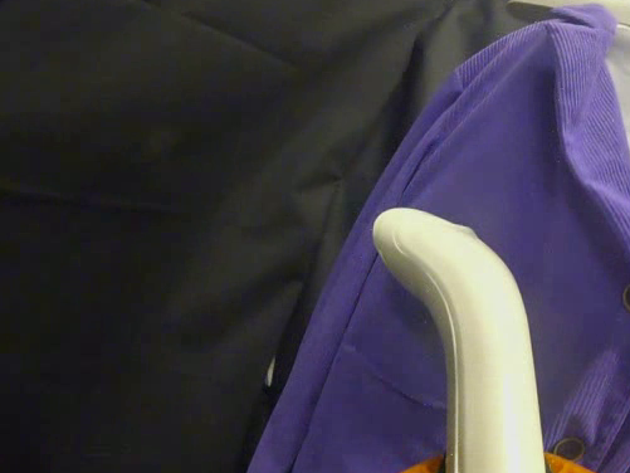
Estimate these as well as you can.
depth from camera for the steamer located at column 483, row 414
10.2cm.

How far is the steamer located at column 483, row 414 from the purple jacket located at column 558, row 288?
16.2cm.

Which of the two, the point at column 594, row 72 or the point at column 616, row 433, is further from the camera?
The point at column 594, row 72.

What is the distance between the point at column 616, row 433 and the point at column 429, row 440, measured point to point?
12.9cm.

